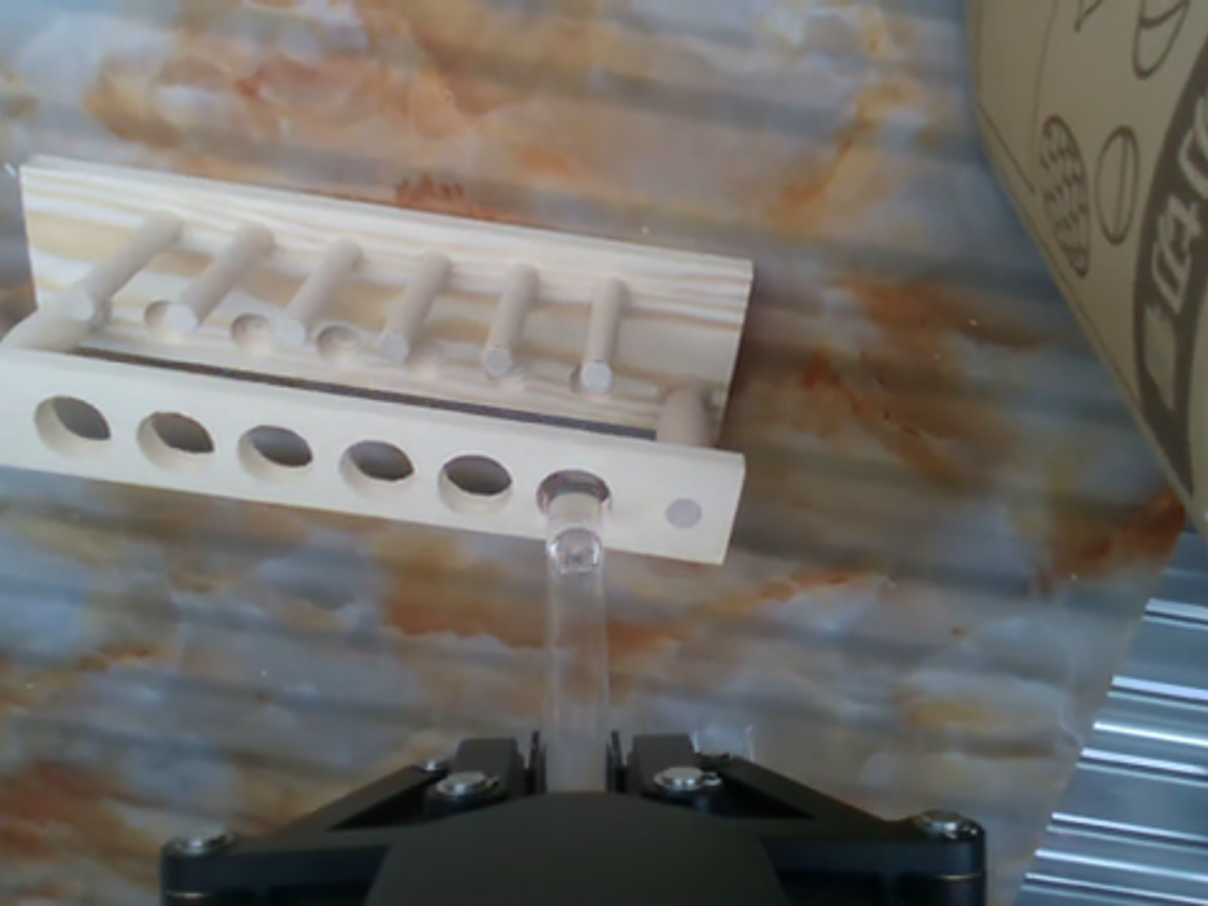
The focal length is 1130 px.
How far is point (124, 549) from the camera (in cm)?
45.7
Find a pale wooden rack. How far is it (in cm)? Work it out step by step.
Pixel: (391, 378)
Endpoints: (314, 508), (358, 204)
Apparent span = √((358 - 314)² + (508 - 204)²) = 307 px
Actual span ≈ 10.1 cm
Distance = focal length · actual span / apparent span = 1130 · 10.1 / 307 = 37.2 cm
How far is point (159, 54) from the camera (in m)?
0.355
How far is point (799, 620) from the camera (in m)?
0.454
